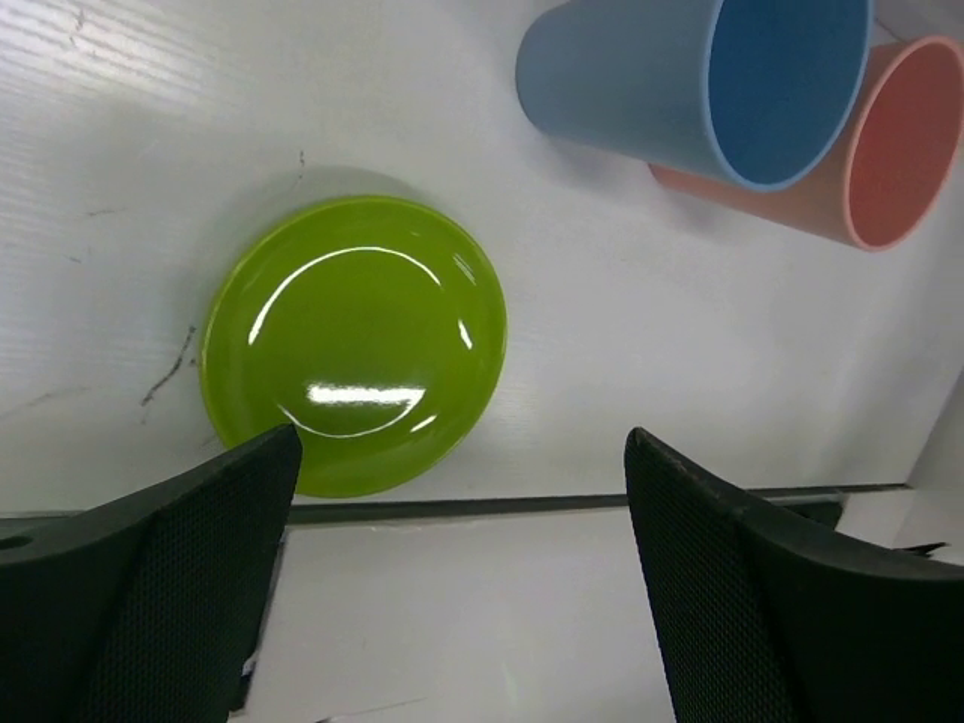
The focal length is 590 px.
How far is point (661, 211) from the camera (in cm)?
36.3
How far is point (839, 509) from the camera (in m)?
0.636
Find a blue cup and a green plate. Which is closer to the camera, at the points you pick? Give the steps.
Blue cup: at (731, 91), depth ≈ 25.4 cm
Green plate: at (356, 330), depth ≈ 28.3 cm
Compare the depths: 25.4 < 28.3
Closer to the camera: blue cup
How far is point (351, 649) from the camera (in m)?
0.356
